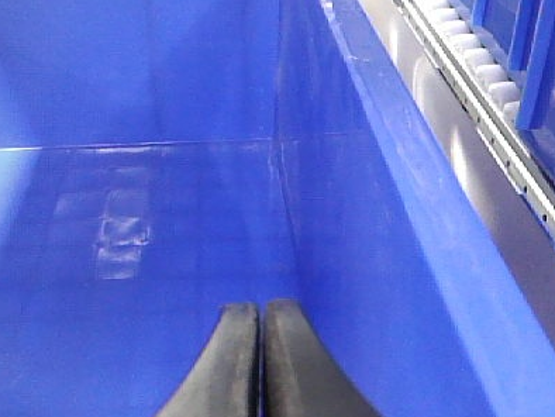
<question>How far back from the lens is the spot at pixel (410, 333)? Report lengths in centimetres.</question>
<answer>19.6 centimetres</answer>
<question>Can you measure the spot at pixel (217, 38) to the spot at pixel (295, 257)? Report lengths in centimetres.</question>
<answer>17.5 centimetres</answer>
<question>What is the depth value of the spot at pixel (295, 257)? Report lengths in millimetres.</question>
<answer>435 millimetres</answer>
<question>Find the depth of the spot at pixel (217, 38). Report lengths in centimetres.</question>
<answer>49.9 centimetres</answer>
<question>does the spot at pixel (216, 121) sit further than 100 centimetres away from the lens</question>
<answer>no</answer>
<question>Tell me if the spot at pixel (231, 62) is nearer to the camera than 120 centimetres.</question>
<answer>yes</answer>
